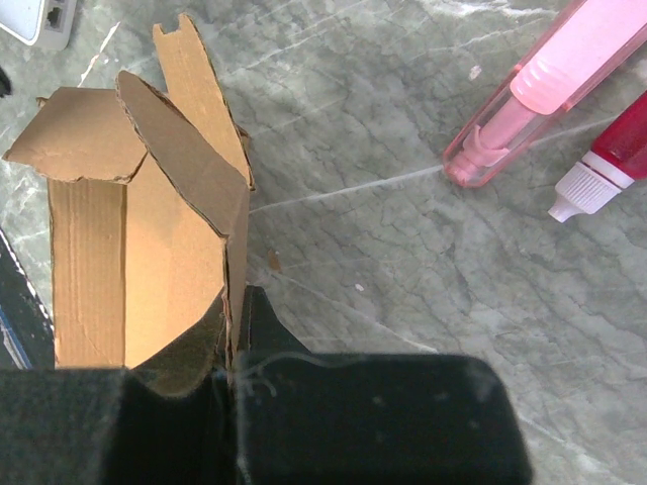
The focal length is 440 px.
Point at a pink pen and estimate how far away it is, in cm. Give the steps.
Location: (602, 29)
Opposite edges: (529, 51), (577, 103)
Size in pixels = √((577 - 529)² + (103 - 51)²) = 71 px
Real size ≈ 2.5 cm
Depth = focal length · real size / size in pixels = 440 · 2.5 / 71 = 15.5 cm
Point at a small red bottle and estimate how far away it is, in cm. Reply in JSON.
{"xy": [640, 140], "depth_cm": 14.2}
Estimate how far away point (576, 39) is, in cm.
14.7
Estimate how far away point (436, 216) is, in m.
0.195
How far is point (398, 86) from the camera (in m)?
0.192
